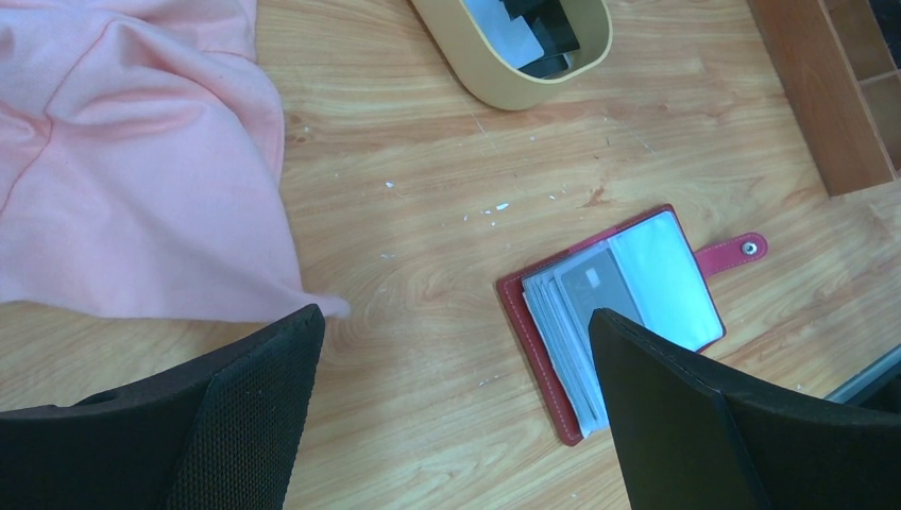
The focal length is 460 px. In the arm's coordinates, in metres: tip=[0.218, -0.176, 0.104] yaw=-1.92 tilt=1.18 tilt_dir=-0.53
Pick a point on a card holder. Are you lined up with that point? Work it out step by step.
Card holder: at (743, 250)
Spot straight below the gripper: (383, 340)
Offset right in the image ≈ 0.256 m
Offset up in the image ≈ 0.076 m
Image right, in the arm's axes = (cos(yaw), sin(yaw)) = (cos(-1.92), sin(-1.92)) = (-0.342, -0.940)
Image up, in the arm's axes = (-sin(yaw), cos(yaw)) = (0.940, -0.342)
Move = offset right · image right + offset up · image up = 0.256 · (-0.342, -0.940) + 0.076 · (0.940, -0.342) = (-0.016, -0.267) m
Target = tip + move = (0.218, -0.176) + (-0.016, -0.267) = (0.202, -0.443) m
Distance to move = √((-0.016)² + (-0.267)²) = 0.267 m
Lined up (within 0.02 m)? 0.267 ≥ 0.02, so no
